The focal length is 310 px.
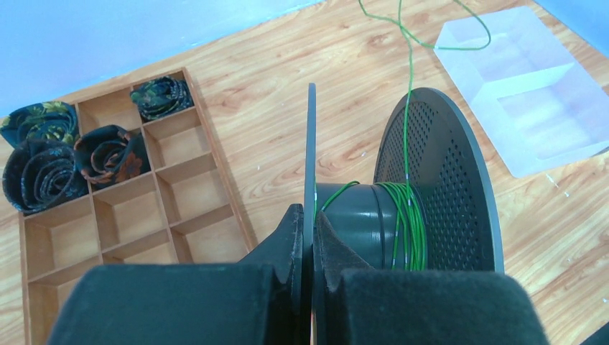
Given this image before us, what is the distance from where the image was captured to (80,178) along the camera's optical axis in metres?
0.405

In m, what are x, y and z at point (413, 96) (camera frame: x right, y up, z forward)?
(0.061, 0.046, 0.181)

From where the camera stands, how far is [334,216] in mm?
161

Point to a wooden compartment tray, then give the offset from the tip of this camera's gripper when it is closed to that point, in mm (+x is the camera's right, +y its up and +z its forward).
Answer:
(136, 208), offset (-251, -29, 297)

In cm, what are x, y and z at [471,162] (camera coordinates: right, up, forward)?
(6.4, 0.5, 12.2)

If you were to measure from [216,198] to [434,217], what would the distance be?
36.3cm

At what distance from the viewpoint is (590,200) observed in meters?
0.458

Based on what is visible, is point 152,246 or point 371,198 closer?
point 371,198

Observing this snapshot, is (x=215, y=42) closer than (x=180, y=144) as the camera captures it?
No

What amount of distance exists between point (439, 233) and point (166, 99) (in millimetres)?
431

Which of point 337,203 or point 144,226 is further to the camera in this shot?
point 144,226

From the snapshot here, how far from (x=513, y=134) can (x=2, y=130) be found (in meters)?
0.725

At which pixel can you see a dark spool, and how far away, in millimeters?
(373,222), 161 millimeters

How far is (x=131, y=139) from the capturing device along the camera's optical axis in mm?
408

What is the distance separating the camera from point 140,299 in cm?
3.2

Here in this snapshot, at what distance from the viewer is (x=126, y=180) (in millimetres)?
413

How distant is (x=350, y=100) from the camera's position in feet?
1.760

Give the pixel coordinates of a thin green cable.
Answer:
(406,122)

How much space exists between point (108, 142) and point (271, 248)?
1.449 ft

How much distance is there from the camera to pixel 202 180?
1.534 ft
